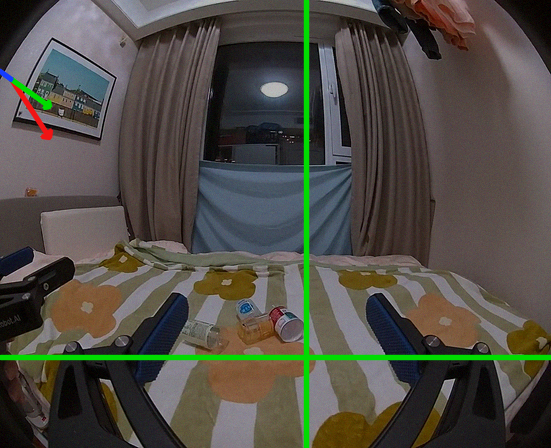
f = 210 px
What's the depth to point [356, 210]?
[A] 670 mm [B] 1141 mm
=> [B] 1141 mm
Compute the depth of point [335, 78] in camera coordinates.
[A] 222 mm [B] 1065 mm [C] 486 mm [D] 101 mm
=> [B] 1065 mm
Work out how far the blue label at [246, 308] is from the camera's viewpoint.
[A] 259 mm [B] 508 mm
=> [B] 508 mm
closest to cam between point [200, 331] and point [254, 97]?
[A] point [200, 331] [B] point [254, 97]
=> [A] point [200, 331]
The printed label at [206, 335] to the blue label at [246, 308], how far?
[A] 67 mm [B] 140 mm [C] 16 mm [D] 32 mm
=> [B] 140 mm
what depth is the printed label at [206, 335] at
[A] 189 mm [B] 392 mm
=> [B] 392 mm
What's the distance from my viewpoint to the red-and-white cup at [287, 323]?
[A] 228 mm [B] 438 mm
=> [B] 438 mm
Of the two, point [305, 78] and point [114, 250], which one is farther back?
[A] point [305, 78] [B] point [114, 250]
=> [A] point [305, 78]
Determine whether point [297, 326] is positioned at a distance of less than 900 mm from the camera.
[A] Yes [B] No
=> [A] Yes
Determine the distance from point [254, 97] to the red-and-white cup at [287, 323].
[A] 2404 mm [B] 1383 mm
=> [B] 1383 mm
